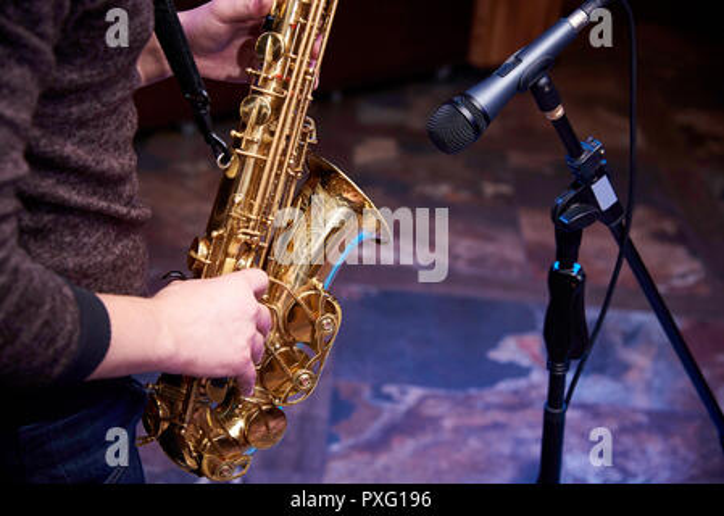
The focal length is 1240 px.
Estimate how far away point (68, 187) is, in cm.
102.5
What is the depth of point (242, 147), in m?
1.325
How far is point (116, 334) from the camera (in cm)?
100.2
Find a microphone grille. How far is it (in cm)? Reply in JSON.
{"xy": [455, 124], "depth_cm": 117.1}
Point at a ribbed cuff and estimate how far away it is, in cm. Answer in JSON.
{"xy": [87, 337], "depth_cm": 98.0}
